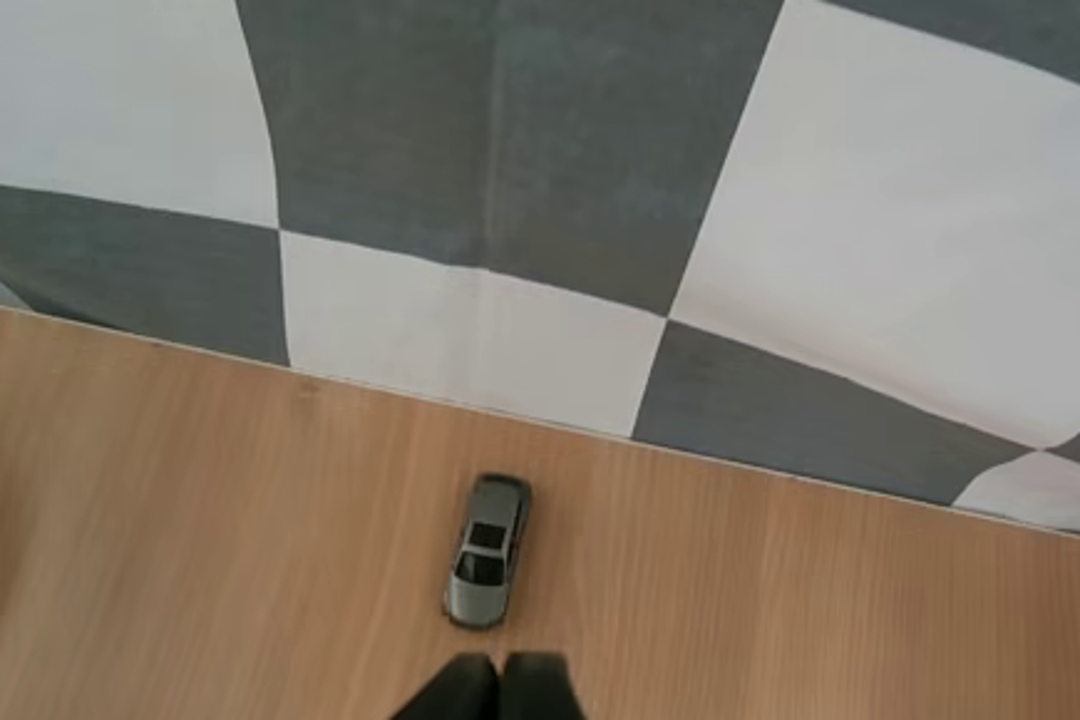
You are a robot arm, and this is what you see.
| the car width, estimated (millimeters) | 24 |
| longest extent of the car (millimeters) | 63 |
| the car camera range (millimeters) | 406 |
